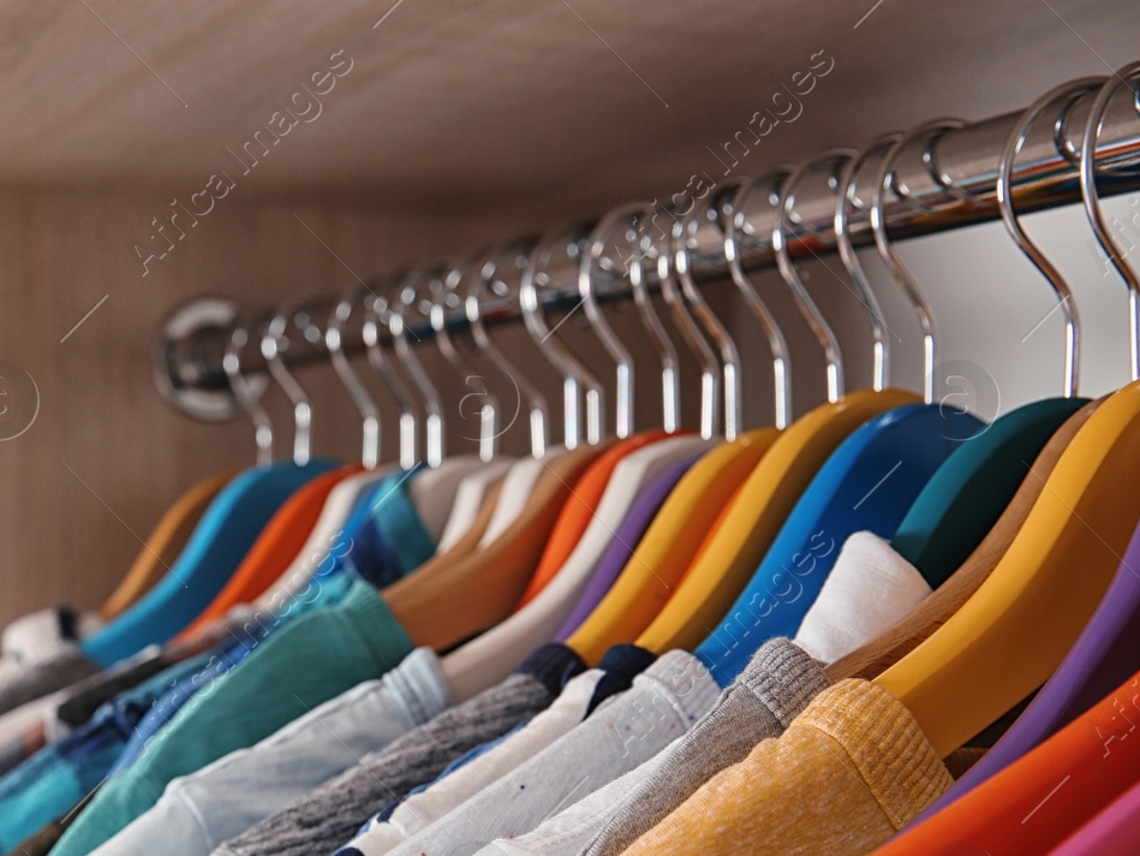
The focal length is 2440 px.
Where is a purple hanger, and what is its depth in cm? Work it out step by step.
Position in the image: (626, 542)
Edge pixels: (561, 638), (691, 455)
Span in pixels = √((691 - 561)² + (638 - 455)²) = 224 px
Physical span ≈ 9.7 cm
Distance = focal length · physical span / span in pixels = 2440 · 9.7 / 224 = 105.7 cm
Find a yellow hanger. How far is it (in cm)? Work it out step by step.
Position in the image: (777, 461)
Edge pixels: (697, 645), (843, 156)
Span in pixels = √((843 - 697)² + (645 - 156)²) = 510 px
Physical span ≈ 20.3 cm
Distance = focal length · physical span / span in pixels = 2440 · 20.3 / 510 = 97.1 cm
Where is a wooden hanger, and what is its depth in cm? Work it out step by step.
Position in the image: (966, 571)
Edge pixels: (843, 679), (1099, 403)
Span in pixels = √((1099 - 843)² + (679 - 403)²) = 376 px
Physical span ≈ 13.1 cm
Distance = focal length · physical span / span in pixels = 2440 · 13.1 / 376 = 85.0 cm
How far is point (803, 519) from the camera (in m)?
0.947
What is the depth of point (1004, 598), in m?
0.825
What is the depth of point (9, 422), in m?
1.424
